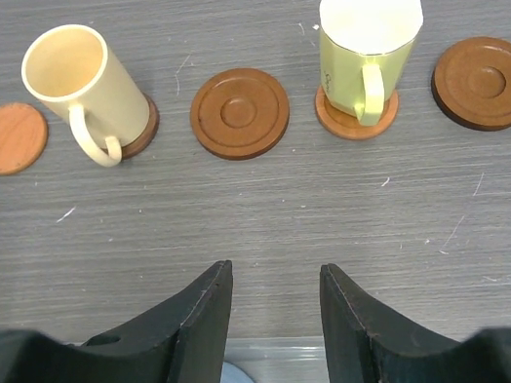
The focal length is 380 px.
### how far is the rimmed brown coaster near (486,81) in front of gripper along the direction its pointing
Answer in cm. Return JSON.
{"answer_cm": 29.7}

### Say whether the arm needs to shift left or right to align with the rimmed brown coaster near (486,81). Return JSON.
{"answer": "right"}

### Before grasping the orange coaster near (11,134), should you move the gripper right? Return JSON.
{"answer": false}

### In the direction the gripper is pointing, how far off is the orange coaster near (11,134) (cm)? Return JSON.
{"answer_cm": 27.7}

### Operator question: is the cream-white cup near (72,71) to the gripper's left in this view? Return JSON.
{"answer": true}

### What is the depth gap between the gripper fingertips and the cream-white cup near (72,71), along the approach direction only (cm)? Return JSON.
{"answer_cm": 28.0}

